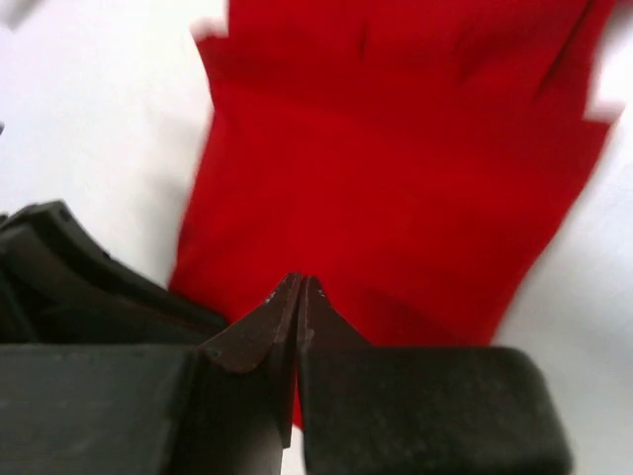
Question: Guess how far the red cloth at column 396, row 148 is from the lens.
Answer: Approx. 0.201 m

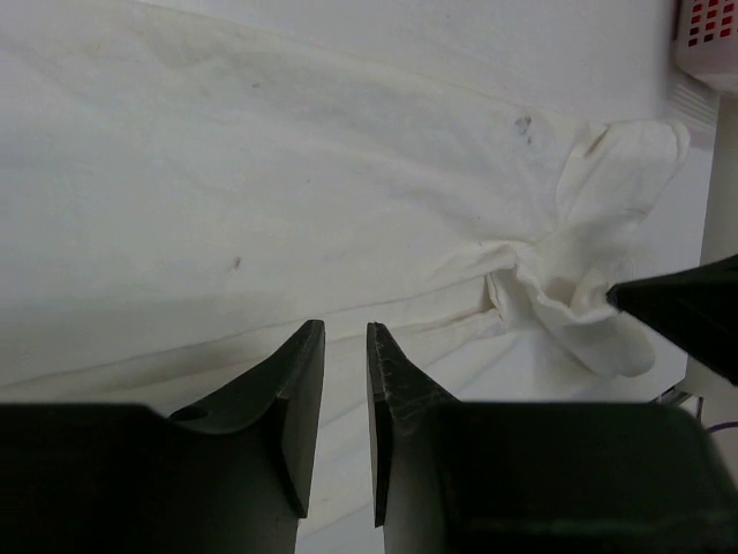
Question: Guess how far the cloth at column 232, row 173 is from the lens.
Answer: Approx. 0.187 m

